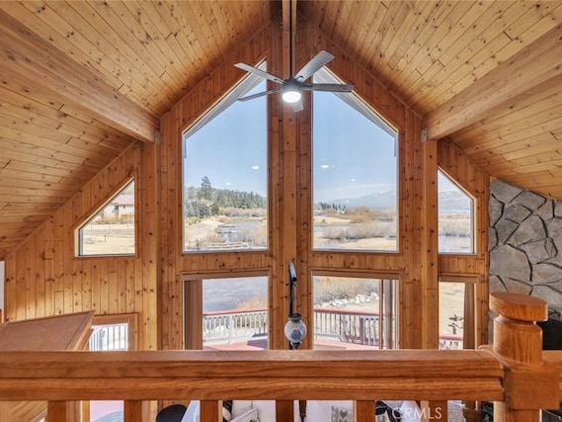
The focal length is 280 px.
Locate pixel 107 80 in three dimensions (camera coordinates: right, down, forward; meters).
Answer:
(-1.89, -1.42, 3.06)

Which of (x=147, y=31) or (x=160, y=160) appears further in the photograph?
(x=160, y=160)

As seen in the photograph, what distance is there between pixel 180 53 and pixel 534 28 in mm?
3678

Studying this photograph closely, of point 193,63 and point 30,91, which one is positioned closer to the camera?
point 30,91

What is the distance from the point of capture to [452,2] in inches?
101

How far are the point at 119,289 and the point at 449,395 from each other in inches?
191

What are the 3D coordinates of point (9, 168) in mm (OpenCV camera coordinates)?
(-2952, -461, 3069)

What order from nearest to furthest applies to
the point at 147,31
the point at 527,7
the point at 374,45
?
the point at 527,7 < the point at 147,31 < the point at 374,45

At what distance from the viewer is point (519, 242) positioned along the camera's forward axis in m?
4.16

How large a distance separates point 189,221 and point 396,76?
399 centimetres

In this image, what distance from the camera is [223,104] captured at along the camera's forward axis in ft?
15.6

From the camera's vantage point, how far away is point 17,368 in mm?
611

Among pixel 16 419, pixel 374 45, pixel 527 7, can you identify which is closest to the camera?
pixel 16 419

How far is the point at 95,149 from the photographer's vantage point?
386 centimetres

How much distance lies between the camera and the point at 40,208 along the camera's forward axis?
4.04 m

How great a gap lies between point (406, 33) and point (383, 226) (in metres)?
2.76

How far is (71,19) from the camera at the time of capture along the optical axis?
2324 millimetres

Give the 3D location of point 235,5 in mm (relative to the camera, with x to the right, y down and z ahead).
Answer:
(-597, -2723, 3687)

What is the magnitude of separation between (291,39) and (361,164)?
2207mm

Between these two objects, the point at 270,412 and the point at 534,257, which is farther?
the point at 534,257

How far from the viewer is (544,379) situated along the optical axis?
57 cm

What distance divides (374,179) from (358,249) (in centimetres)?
123

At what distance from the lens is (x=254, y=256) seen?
15.5ft
